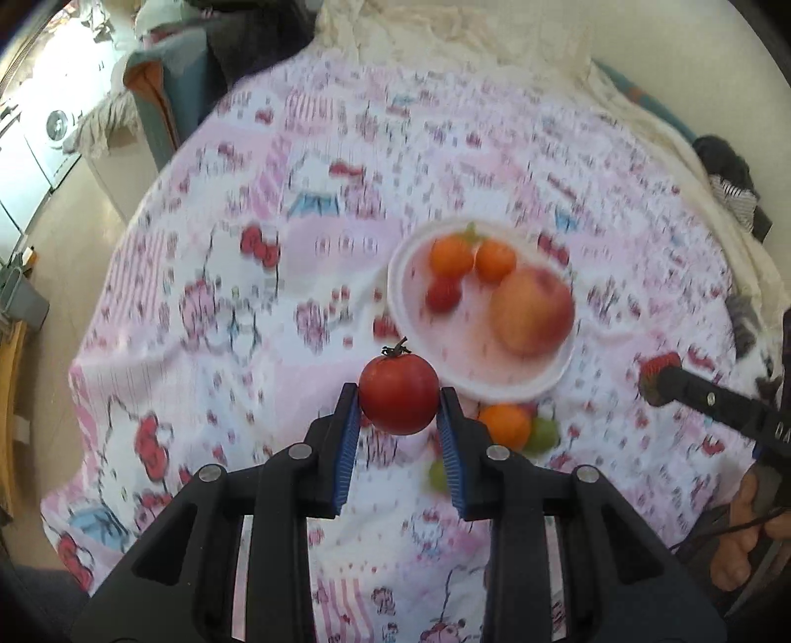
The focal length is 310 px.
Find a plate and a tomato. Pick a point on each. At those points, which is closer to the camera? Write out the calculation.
Plate: at (406, 307), depth ≈ 26.4 cm
Tomato: at (398, 394), depth ≈ 10.7 cm
Depths: 10.7 < 26.4
Closer to the camera: tomato
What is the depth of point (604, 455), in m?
0.221
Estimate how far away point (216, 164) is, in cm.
28.1
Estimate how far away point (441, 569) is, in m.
0.155
